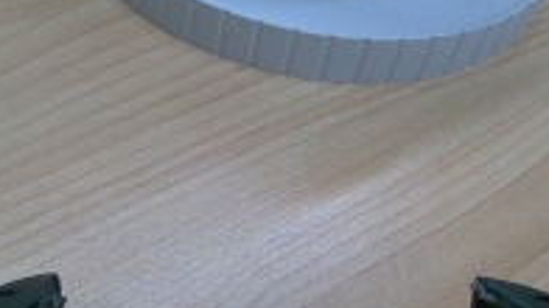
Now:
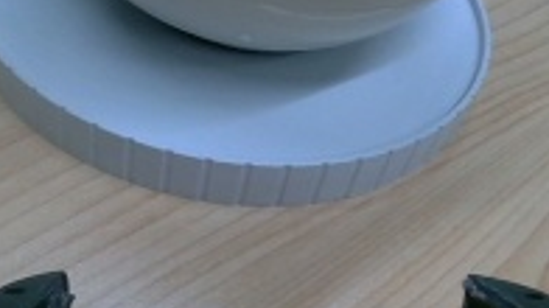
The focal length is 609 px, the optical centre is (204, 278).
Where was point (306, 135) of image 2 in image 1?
[384, 17]
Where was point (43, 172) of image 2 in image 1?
[144, 44]
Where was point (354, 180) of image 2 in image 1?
[426, 61]
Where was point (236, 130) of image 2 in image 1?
[320, 9]
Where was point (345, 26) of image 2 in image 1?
out of view
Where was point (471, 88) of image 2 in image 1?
out of view
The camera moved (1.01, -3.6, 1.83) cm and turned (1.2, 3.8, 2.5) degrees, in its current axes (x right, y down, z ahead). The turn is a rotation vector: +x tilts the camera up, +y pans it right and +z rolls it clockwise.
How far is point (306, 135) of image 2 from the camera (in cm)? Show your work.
Match in image 1: (384, 17)
Lens distortion: small
Corrected for the turn = (384, 17) rotated by (-1.2, -3.8, -2.5) degrees = (329, 30)
Parallax in y = 30 - 135 = -105 px
Pixels from centre = 30 - 278 = -248 px
Depth = (focal length * move down - pixels from centre * move ahead) / parallax = (609 * (-3.6) - (-248) * 1.83) / (-105) = (-2192.4 - (-453.84)) / (-105) = -1738.56 / (-105) = 16.6 cm
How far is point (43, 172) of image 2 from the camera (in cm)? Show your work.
Match in image 1: (144, 44)
Lens distortion: small
Corrected for the turn = (144, 44) rotated by (-1.2, -3.8, -2.5) degrees = (94, 60)
Parallax in y = 60 - 172 = -112 px
Pixels from centre = 60 - 278 = -218 px
Depth = (focal length * move down - pixels from centre * move ahead) / parallax = (609 * (-3.6) - (-218) * 1.83) / (-112) = (-2192.4 - (-398.94)) / (-112) = -1793.46 / (-112) = 16.0 cm
